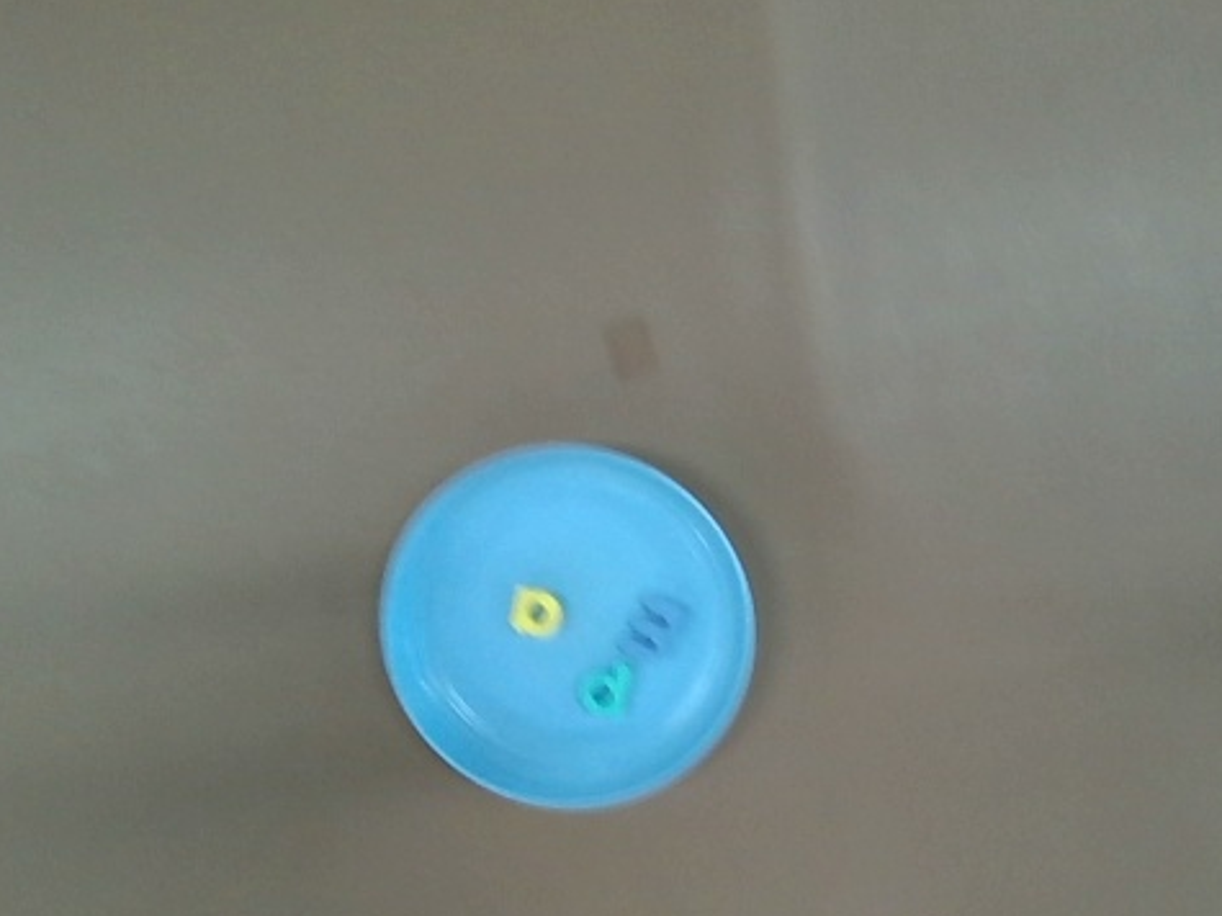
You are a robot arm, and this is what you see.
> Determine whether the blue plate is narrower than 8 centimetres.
no
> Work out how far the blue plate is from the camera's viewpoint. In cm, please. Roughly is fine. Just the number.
55
